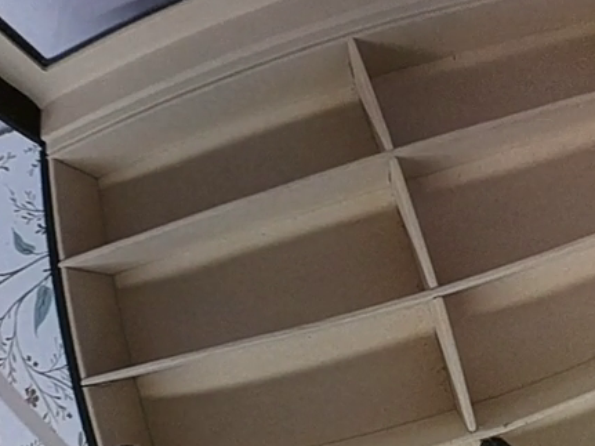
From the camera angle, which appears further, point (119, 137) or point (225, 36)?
point (119, 137)

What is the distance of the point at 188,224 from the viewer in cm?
20.6

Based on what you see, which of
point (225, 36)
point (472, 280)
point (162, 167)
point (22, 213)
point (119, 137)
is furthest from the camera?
point (22, 213)

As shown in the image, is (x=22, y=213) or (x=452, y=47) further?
(x=22, y=213)

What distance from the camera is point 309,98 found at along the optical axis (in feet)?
0.81

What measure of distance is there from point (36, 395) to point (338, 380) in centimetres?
19.2

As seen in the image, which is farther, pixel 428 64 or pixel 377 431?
pixel 428 64

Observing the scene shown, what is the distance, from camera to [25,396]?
0.26m

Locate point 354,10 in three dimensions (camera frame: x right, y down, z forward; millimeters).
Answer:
(26, -97, 199)

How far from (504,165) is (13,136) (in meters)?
0.32

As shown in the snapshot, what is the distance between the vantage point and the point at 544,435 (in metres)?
0.19

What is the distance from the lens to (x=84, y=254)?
209 mm

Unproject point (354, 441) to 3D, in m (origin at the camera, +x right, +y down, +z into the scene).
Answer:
(0.027, 0.104, 0.207)

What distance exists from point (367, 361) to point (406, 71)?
149 mm

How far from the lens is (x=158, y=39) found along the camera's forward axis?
0.21 meters

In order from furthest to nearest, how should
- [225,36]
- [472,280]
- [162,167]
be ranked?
[162,167] > [225,36] > [472,280]

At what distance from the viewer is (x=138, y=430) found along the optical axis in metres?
0.22

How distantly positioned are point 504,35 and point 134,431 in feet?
0.93

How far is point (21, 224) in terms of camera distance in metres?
0.28

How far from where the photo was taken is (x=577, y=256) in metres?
0.21

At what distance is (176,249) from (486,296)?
0.16 meters

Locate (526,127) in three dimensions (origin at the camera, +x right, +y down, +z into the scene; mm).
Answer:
(104, -43, 193)

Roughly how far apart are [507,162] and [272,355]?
15.4 cm
